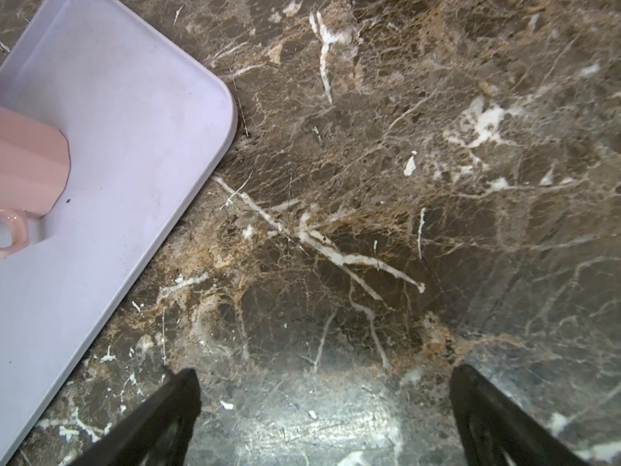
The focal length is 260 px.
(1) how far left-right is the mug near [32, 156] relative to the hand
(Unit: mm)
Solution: Left: 238 millimeters.
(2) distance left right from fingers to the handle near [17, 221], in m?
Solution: Left: 0.255 meters.
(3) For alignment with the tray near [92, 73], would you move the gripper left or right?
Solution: Left.
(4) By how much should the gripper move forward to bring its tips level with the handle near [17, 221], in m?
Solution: 0.138 meters.
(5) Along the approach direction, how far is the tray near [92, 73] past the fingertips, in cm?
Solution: 21.6 centimeters.
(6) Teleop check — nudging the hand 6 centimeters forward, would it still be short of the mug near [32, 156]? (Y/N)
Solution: Y.
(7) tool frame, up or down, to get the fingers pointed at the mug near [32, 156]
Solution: Up.
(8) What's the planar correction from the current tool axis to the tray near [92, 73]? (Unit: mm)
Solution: Left: 213 millimeters / up: 101 millimeters.
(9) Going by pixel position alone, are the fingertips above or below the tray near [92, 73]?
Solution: Below.
